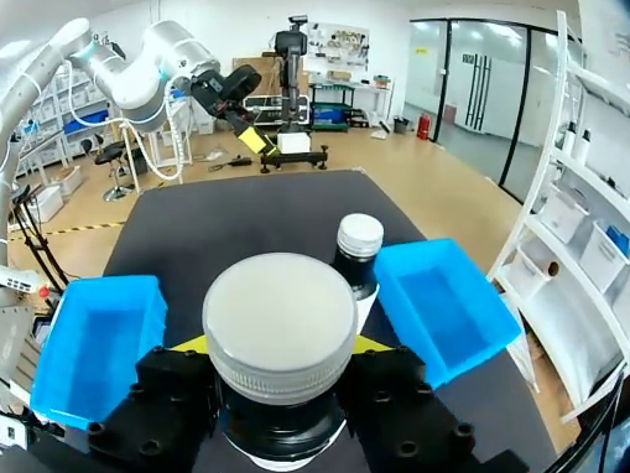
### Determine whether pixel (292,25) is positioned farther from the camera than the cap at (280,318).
Yes

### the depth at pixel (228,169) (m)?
About 2.56 metres from the camera.

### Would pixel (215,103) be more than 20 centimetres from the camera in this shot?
Yes

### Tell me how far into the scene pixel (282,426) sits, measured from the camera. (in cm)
I'd estimate 7 centimetres.

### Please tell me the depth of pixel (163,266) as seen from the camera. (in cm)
Estimated at 42 centimetres.

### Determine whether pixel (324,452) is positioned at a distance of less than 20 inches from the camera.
Yes

